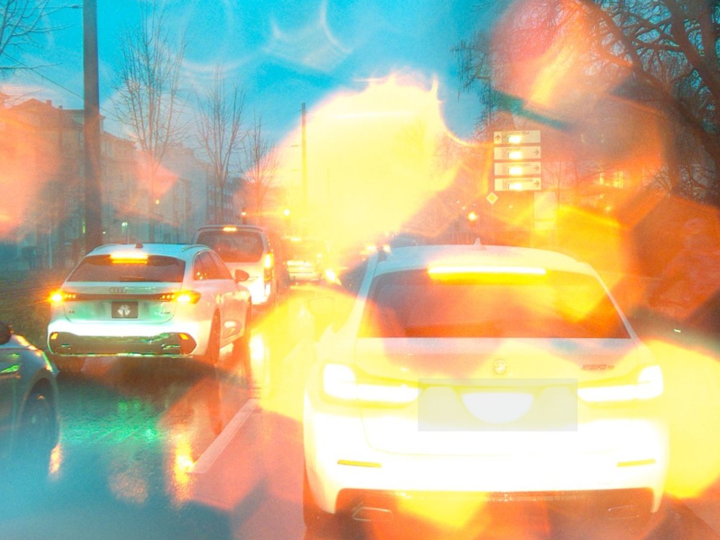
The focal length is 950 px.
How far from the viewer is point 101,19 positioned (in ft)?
62.8

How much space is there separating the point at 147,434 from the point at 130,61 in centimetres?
1545

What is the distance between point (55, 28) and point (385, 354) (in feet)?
38.9

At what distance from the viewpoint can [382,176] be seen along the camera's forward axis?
118ft

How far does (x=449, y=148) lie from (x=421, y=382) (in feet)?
105

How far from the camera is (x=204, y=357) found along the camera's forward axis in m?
10.6

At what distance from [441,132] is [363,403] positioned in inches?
1270

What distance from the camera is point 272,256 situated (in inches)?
736

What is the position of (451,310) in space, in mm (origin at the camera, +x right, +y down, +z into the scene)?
(412, 172, 4262)

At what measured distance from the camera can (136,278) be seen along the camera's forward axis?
10580 millimetres

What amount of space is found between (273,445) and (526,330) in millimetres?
14713

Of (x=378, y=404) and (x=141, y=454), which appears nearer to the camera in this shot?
(x=378, y=404)

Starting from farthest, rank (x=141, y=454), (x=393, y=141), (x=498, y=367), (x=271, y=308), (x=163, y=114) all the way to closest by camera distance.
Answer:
(x=393, y=141) > (x=163, y=114) > (x=271, y=308) > (x=141, y=454) > (x=498, y=367)

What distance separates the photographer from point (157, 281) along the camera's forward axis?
10.6 meters

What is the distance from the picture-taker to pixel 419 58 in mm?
35325

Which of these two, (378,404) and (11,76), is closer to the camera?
(378,404)

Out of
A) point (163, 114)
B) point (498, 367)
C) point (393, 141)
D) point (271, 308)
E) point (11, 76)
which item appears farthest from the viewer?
point (393, 141)

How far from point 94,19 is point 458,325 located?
16.7 metres

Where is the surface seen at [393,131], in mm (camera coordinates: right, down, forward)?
(1264, -4973, 35856)

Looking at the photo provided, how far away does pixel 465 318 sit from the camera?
4276mm

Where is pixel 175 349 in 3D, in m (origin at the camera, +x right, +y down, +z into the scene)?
(-2.02, 0.83, 10.61)

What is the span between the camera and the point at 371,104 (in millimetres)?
35598

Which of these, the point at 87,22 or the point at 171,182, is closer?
the point at 171,182
